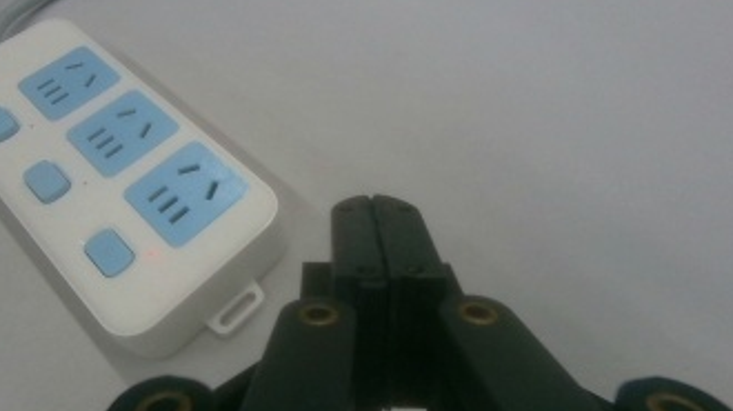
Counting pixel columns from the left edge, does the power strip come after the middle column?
no
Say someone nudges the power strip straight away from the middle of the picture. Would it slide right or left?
left
